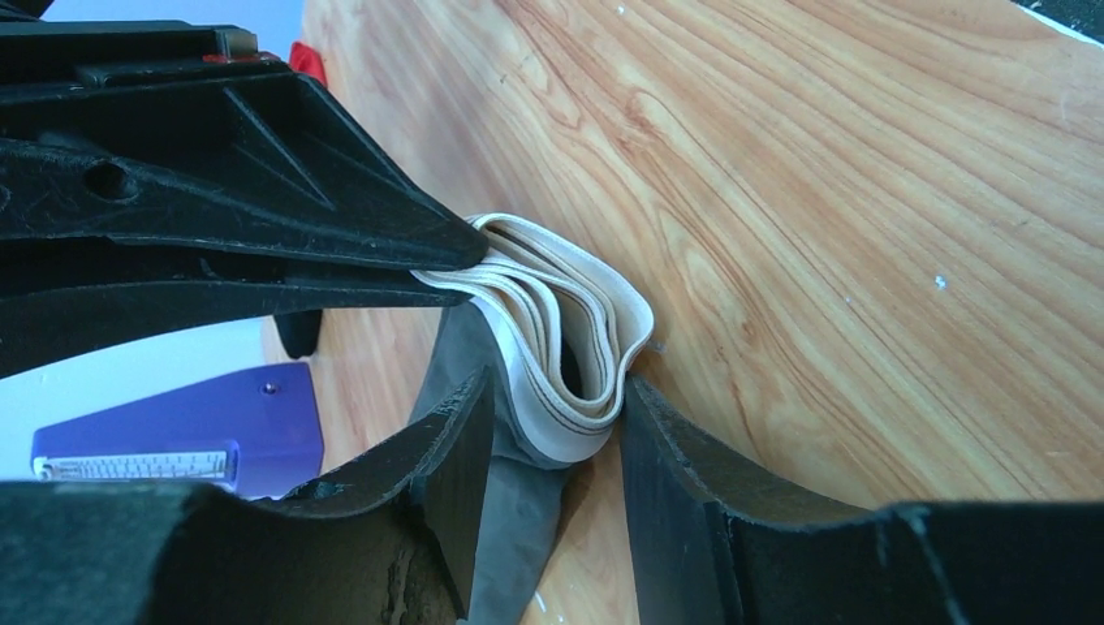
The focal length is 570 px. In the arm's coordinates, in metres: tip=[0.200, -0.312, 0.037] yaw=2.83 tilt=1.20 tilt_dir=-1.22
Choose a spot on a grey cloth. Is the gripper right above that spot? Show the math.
Grey cloth: at (526, 478)
Where the gripper would land: (557, 383)
Error right in the picture ~ -0.031 m
Error up in the picture ~ -0.036 m
Picture right, in the arm's axes = (cos(yaw), sin(yaw)) = (cos(2.83), sin(2.83)) = (-0.952, 0.307)
Picture up, in the arm's axes = (-sin(yaw), cos(yaw)) = (-0.307, -0.952)
Move = error right * picture right + error up * picture up = -0.031 * (-0.952, 0.307) + (-0.036) * (-0.307, -0.952) = (0.041, 0.025) m
Target = tip + move = (0.200, -0.312) + (0.041, 0.025) = (0.241, -0.287) m
Distance to move = sqrt(0.041**2 + 0.025**2) = 0.048 m
Lined up (within 0.02 m)? 0.048 >= 0.02, so no
